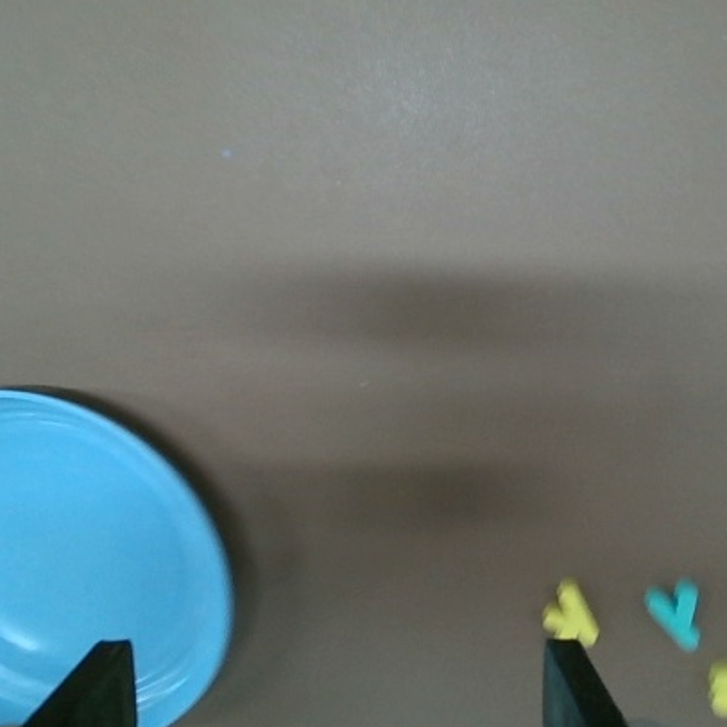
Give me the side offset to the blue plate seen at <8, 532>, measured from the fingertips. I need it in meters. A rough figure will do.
Left: 0.18 meters.
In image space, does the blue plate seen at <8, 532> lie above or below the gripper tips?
Above.
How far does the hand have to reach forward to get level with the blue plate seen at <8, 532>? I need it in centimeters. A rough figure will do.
19 centimeters.
